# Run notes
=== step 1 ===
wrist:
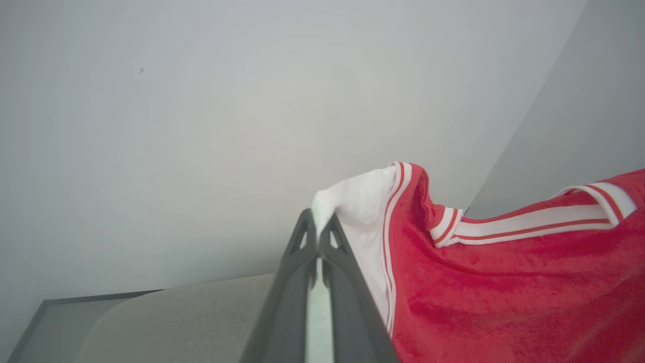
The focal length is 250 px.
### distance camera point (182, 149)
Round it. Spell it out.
Nineteen inches

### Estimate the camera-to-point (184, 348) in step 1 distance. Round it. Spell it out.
Fourteen inches

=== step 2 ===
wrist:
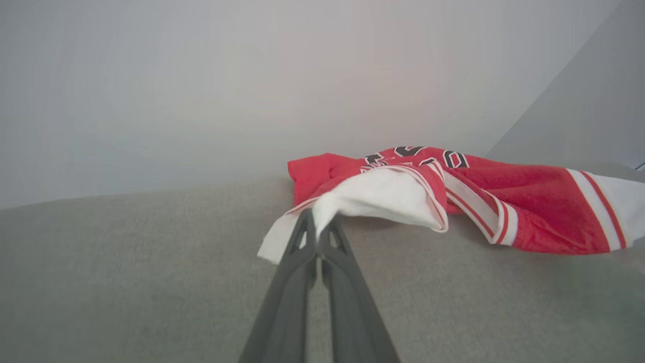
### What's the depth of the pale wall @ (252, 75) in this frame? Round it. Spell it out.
Fourteen inches

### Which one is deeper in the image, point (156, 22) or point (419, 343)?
Point (156, 22)

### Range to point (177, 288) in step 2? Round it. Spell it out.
Eight inches

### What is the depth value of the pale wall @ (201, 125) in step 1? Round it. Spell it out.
Eighteen inches

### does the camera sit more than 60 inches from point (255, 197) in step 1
No

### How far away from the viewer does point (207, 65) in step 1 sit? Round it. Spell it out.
Fifteen inches

